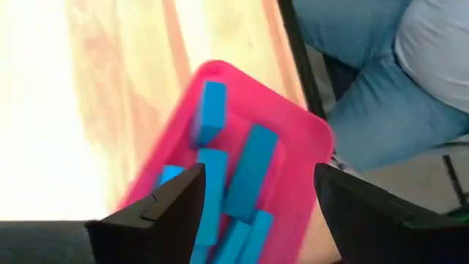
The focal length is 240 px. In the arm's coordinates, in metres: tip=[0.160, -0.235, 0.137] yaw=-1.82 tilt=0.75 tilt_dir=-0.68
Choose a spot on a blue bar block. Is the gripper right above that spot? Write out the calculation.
Blue bar block: pixel (212, 157)
Where the gripper would land: (210, 191)
Offset right in the image ≈ 0.001 m
Offset up in the image ≈ 0.027 m
Image right, in the arm's axes = (cos(yaw), sin(yaw)) = (cos(-1.82), sin(-1.82)) = (-0.247, -0.969)
Image up, in the arm's axes = (-sin(yaw), cos(yaw)) = (0.969, -0.247)
Move = offset right × image right + offset up × image up = 0.001 × (-0.247, -0.969) + 0.027 × (0.969, -0.247) = (0.026, -0.008) m
New position = tip + move = (0.160, -0.235) + (0.026, -0.008) = (0.186, -0.243) m
Distance to move = √(0.026² + (-0.008)²) = 0.027 m
Lined up (within 0.02 m)? 0.027 ≥ 0.02, so no
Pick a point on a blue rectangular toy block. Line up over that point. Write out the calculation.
Blue rectangular toy block: pixel (229, 250)
Where the gripper would land: (210, 191)
Offset right in the image ≈ 0.020 m
Offset up in the image ≈ -0.045 m
Image right, in the arm's axes = (cos(yaw), sin(yaw)) = (cos(-1.82), sin(-1.82)) = (-0.247, -0.969)
Image up, in the arm's axes = (-sin(yaw), cos(yaw)) = (0.969, -0.247)
Move = offset right × image right + offset up × image up = 0.020 × (-0.247, -0.969) + (-0.045) × (0.969, -0.247) = (-0.049, -0.008) m
New position = tip + move = (0.160, -0.235) + (-0.049, -0.008) = (0.111, -0.243) m
Distance to move = √((-0.049)² + (-0.008)²) = 0.050 m
Lined up before the move (within 0.02 m)? 0.050 ≥ 0.02, so no
